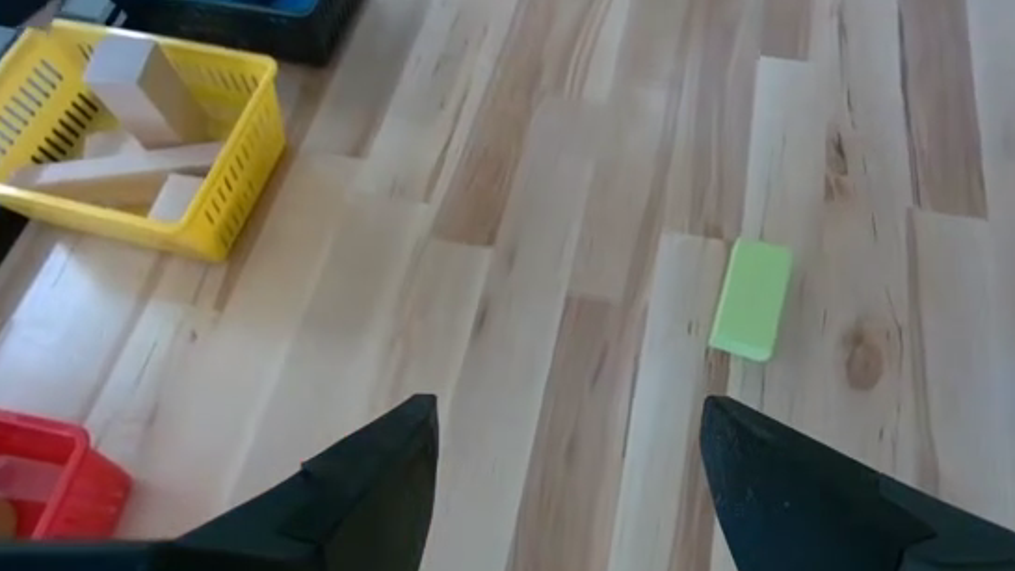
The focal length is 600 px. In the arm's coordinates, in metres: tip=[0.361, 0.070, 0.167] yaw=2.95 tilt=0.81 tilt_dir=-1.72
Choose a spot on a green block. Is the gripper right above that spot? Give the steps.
Green block: pixel (742, 326)
Where the gripper would land: (571, 542)
Gap right in the image ≈ 0.088 m
Gap up in the image ≈ 0.099 m
Image right, in the arm's axes = (cos(yaw), sin(yaw)) = (cos(2.95), sin(2.95)) = (-0.982, 0.190)
Image up, in the arm's axes = (-sin(yaw), cos(yaw)) = (-0.190, -0.982)
Move = gap right × image right + gap up × image up = 0.088 × (-0.982, 0.190) + 0.099 × (-0.190, -0.982) = (-0.105, -0.080) m
New position = tip + move = (0.361, 0.070) + (-0.105, -0.080) = (0.256, -0.010) m
Length of the move = √((-0.105)² + (-0.080)²) = 0.132 m
Lined up (within 0.02 m)? 0.132 ≥ 0.02, so no
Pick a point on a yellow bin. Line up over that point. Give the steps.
Yellow bin: pixel (25, 119)
Where the gripper would land: (571, 542)
Gap right in the image ≈ -0.302 m
Gap up in the image ≈ 0.222 m
Image right, in the arm's axes = (cos(yaw), sin(yaw)) = (cos(2.95), sin(2.95)) = (-0.982, 0.190)
Image up, in the arm's axes = (-sin(yaw), cos(yaw)) = (-0.190, -0.982)
Move = gap right × image right + gap up × image up = -0.302 × (-0.982, 0.190) + 0.222 × (-0.190, -0.982) = (0.254, -0.275) m
New position = tip + move = (0.361, 0.070) + (0.254, -0.275) = (0.615, -0.205) m
Length of the move = √(0.254² + (-0.275)²) = 0.374 m
Lined up already (within 0.02 m)? 0.374 ≥ 0.02, so no
